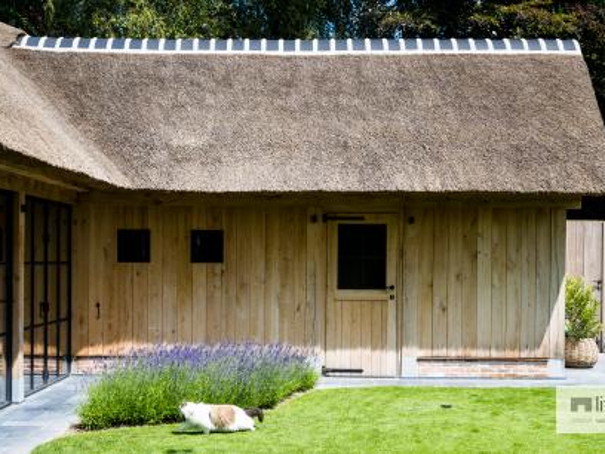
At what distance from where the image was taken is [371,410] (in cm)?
900

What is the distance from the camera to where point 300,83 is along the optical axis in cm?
1234

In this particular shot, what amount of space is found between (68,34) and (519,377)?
1363cm

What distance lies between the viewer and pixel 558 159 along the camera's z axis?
440 inches

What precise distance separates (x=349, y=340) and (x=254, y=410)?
3436 mm

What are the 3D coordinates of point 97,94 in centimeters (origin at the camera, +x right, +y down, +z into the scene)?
(-259, -167, 1178)

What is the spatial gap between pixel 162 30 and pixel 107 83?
8362mm

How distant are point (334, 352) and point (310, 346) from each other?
1.00 feet

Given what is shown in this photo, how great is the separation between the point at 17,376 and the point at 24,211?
163 cm

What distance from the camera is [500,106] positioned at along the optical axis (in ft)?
39.4

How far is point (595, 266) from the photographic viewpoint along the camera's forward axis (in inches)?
546

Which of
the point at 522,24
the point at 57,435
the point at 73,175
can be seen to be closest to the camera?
the point at 57,435

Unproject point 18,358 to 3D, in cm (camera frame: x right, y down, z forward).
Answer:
(-281, 130, 918)

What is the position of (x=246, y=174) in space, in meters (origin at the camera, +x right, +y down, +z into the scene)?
(-0.64, -0.61, 10.90)

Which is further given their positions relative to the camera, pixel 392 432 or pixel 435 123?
pixel 435 123

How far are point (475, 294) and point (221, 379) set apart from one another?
4.05 m

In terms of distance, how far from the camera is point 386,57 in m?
12.8

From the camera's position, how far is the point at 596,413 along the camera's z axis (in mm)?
9164

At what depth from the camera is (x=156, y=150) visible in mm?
11143

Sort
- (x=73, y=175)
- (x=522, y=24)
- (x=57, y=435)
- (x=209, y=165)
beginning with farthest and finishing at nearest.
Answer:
(x=522, y=24) → (x=209, y=165) → (x=73, y=175) → (x=57, y=435)

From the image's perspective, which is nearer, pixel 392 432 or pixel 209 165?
pixel 392 432

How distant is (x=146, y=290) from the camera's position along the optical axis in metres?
11.5

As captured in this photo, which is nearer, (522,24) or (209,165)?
(209,165)
